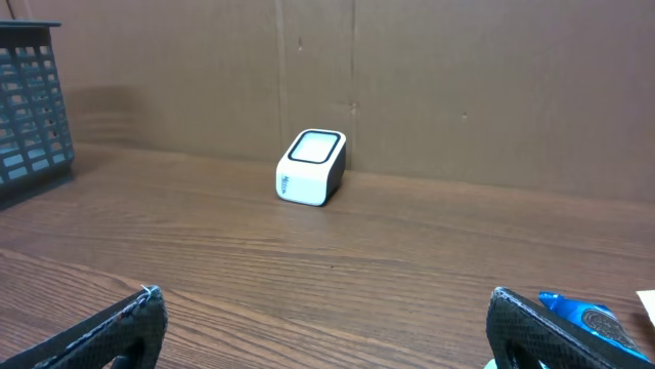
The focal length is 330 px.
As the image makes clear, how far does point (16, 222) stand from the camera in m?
0.504

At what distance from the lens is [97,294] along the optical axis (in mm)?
364

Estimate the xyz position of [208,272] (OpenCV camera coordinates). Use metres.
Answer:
(-0.138, 0.106, 0.393)

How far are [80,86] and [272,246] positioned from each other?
2.425 ft

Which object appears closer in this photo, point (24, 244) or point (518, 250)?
point (518, 250)

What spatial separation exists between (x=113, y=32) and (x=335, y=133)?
56.4 centimetres

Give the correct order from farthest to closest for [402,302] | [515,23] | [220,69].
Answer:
[220,69] > [515,23] > [402,302]

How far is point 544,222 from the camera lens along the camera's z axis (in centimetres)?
47.2

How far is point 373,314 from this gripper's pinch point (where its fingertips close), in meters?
0.258

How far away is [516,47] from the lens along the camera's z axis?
498mm

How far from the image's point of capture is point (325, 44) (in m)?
0.588

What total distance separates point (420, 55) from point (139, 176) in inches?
22.63

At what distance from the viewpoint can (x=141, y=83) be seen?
2.473ft

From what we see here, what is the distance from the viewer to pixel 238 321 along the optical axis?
1.070 feet

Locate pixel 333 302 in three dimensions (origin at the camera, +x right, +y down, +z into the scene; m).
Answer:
(0.009, 0.124, 0.344)

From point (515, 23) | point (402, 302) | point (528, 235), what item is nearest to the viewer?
point (402, 302)

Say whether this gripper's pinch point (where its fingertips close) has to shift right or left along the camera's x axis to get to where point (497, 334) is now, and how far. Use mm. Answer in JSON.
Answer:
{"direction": "right", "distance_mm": 47}

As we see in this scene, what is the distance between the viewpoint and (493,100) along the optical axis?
1.757 ft

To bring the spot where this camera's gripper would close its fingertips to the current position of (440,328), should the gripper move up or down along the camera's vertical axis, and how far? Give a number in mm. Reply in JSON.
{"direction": "down", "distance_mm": 102}

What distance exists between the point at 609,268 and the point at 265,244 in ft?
1.357

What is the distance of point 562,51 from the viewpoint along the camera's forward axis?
482mm

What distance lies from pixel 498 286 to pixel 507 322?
1.048 ft

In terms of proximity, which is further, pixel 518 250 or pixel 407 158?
pixel 407 158

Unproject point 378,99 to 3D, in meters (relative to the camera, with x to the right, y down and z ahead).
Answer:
(0.096, -0.149, 0.596)

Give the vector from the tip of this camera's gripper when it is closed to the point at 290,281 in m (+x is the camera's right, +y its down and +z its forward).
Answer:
(-0.039, 0.077, 0.281)

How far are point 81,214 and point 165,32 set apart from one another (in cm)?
40.1

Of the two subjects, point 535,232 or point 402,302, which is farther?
point 535,232
